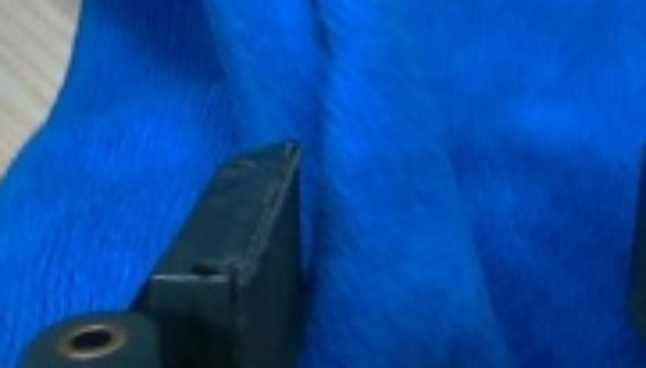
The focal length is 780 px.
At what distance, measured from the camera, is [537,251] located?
0.404ft

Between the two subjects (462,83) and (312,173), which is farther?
(462,83)

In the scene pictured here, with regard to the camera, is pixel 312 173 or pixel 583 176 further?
pixel 583 176

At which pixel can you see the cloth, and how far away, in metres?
[505, 62], 0.160 metres

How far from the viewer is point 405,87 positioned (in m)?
0.11

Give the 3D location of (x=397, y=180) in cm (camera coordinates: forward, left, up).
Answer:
(10.0, -1.0, 0.0)

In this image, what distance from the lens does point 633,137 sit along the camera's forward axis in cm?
13.4

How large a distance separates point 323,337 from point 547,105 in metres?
0.08

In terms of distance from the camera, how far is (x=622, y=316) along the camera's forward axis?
11.1 centimetres

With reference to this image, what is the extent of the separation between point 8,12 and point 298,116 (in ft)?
0.45

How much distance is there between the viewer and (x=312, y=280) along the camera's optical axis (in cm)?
9.4

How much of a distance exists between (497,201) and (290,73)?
5.2 centimetres

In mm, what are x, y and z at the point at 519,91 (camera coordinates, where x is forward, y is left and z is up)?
(155, -40, 19)

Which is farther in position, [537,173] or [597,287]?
[537,173]

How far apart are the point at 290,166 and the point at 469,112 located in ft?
0.23

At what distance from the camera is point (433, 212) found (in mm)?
100

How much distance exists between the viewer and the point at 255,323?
74mm

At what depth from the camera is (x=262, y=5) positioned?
0.12 m
